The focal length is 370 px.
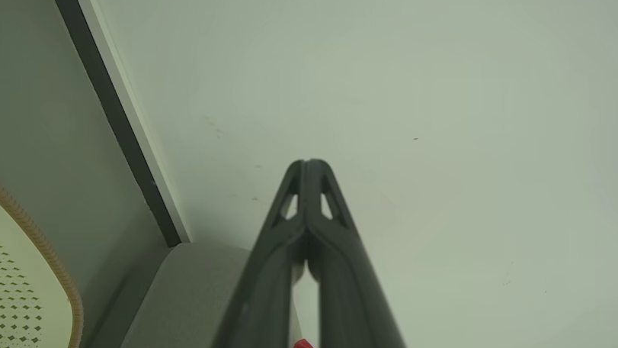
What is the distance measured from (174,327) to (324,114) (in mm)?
425

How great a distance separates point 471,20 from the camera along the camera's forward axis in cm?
43.0

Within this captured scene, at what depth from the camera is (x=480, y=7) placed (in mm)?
420

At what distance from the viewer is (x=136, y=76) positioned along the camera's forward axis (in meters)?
0.591

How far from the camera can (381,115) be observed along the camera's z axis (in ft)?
1.725

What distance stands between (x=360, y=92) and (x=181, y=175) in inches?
15.00

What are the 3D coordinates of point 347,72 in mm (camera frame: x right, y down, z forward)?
(52, -138, 496)

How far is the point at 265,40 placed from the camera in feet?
1.647

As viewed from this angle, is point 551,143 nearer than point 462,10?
No

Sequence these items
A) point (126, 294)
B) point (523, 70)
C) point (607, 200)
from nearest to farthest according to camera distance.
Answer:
point (523, 70) → point (607, 200) → point (126, 294)

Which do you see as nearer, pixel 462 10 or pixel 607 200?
pixel 462 10

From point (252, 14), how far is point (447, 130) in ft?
1.032

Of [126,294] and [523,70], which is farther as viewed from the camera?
[126,294]

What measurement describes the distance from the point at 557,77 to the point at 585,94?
0.047m

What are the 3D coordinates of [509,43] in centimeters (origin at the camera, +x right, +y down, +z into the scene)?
(24.3, -15.8, 43.6)

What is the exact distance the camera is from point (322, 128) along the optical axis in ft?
1.827

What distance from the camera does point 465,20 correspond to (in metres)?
0.431

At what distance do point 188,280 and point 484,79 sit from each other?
0.583 m

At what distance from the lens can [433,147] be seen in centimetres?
54.2

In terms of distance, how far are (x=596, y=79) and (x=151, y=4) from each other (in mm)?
606

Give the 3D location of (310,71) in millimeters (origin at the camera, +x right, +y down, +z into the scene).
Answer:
(2, -144, 508)

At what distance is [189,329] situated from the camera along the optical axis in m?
0.598

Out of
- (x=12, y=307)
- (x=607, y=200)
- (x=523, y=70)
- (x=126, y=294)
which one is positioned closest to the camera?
(x=12, y=307)
